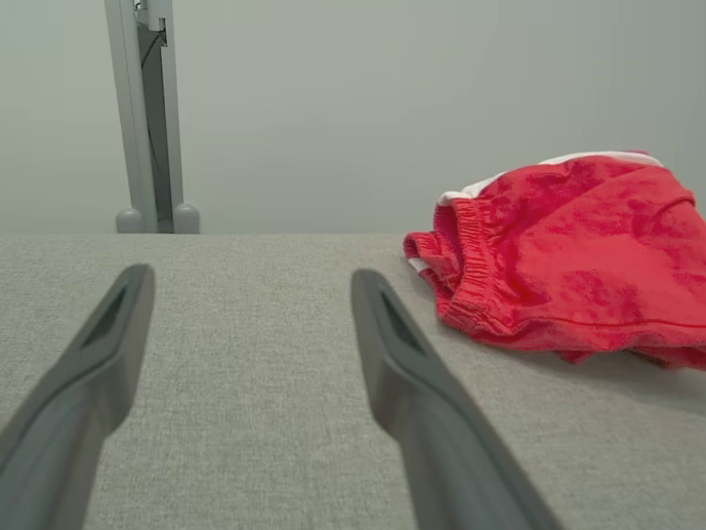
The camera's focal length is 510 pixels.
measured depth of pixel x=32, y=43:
56 centimeters
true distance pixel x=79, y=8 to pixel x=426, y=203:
55 centimeters
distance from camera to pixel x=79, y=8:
55 centimeters
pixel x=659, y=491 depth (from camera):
24 centimeters
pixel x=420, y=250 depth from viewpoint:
36 centimeters
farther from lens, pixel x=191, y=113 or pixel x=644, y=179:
Pixel x=191, y=113
